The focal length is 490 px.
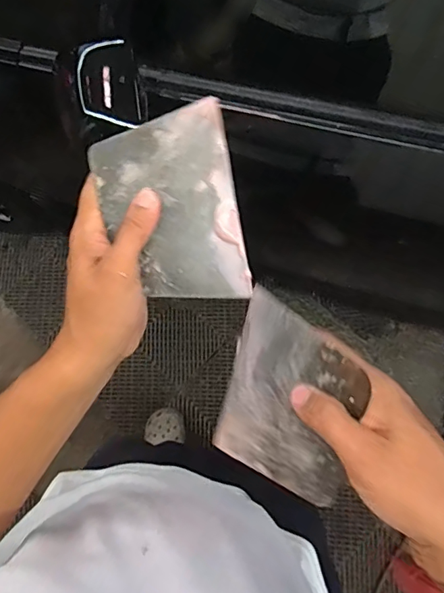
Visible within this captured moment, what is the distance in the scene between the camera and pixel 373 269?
58.93 inches

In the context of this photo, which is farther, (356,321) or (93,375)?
(356,321)

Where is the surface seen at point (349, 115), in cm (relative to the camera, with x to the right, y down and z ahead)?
(17.5, -25.3, 66.3)

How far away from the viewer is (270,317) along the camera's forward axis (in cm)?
35.9

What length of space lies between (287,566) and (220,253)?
0.26 m

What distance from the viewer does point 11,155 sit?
1259 mm

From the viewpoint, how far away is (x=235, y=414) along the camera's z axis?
0.41m

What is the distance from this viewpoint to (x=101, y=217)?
35.6 centimetres

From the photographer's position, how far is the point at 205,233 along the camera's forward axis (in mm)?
361

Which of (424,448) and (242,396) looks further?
(242,396)

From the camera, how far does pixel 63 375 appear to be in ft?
1.14

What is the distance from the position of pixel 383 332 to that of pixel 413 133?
1.00m

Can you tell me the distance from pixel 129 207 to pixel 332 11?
87.8cm

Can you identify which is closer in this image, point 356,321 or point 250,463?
point 250,463

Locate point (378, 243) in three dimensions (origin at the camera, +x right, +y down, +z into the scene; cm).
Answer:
(45.6, -16.4, 146.7)

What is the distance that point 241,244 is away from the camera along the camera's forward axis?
35.8 cm

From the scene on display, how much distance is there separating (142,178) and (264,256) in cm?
123.0

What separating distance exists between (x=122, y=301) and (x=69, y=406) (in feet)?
0.32

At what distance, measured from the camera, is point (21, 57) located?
68.6 centimetres

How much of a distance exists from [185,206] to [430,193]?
1.21m

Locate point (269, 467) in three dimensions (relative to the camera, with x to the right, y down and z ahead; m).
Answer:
(0.035, 0.127, 0.394)

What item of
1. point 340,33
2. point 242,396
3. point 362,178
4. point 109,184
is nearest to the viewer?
point 109,184

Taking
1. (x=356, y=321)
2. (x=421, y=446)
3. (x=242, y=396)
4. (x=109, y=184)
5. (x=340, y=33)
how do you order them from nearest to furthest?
(x=421, y=446) < (x=109, y=184) < (x=242, y=396) < (x=340, y=33) < (x=356, y=321)
